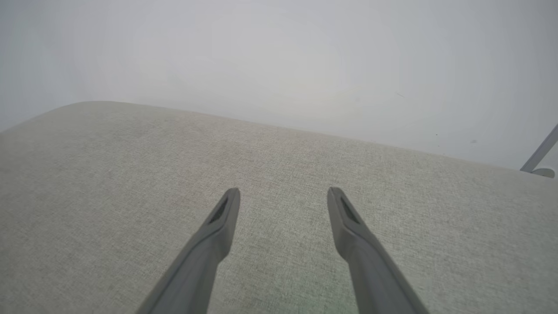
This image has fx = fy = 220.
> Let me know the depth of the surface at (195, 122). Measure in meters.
0.348
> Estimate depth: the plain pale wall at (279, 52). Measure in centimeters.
42.3
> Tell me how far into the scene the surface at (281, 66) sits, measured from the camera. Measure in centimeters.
43.8
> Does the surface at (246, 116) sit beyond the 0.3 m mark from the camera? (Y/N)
Y.
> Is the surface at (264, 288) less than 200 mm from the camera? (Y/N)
Y.
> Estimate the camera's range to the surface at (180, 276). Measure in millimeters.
63
